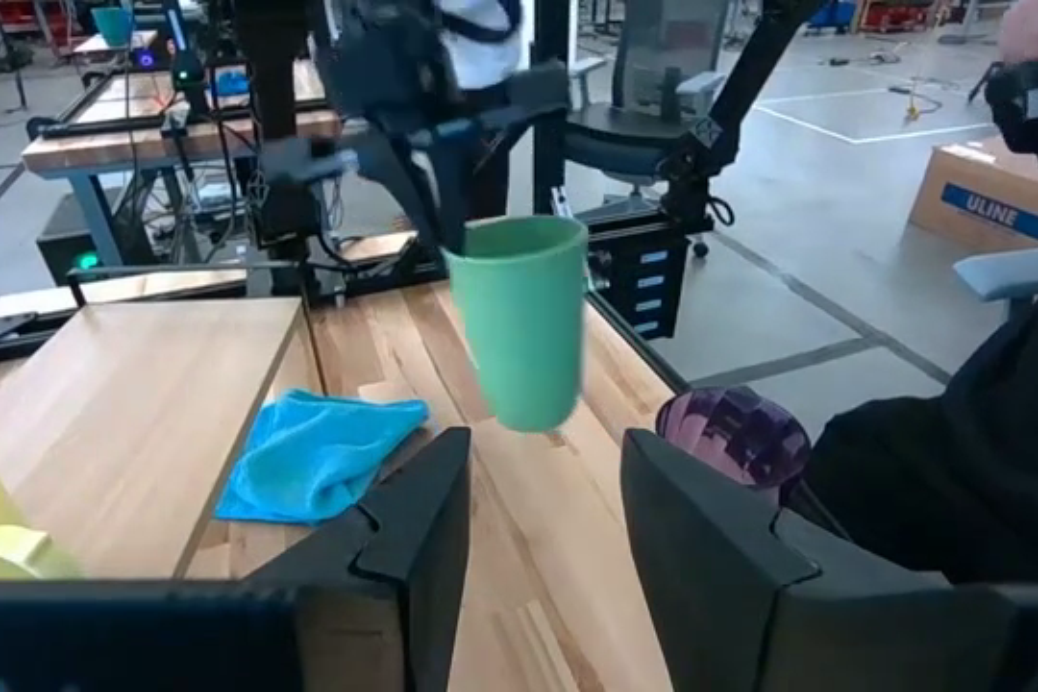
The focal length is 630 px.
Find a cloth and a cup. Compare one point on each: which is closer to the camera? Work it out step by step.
Cloth: pixel (323, 441), depth: about 56.5 cm
Cup: pixel (519, 270), depth: about 36.8 cm
Depths: 36.8 < 56.5
Answer: cup
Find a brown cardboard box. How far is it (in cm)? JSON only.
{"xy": [992, 204], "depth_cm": 264.3}
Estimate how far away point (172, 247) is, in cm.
274.4
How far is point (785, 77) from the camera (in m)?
5.277
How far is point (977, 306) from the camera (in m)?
2.419
